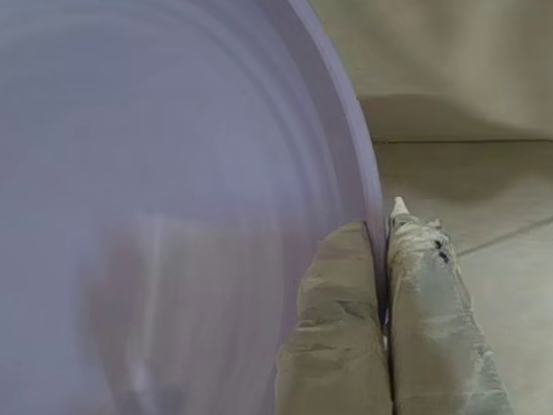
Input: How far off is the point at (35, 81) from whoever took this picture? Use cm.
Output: About 17.9cm
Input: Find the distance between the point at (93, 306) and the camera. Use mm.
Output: About 175mm
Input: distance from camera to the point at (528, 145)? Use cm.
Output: About 66.1cm
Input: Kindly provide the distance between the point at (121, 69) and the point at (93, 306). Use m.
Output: About 0.061m
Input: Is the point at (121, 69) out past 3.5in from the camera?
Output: Yep
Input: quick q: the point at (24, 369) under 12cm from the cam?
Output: Nope
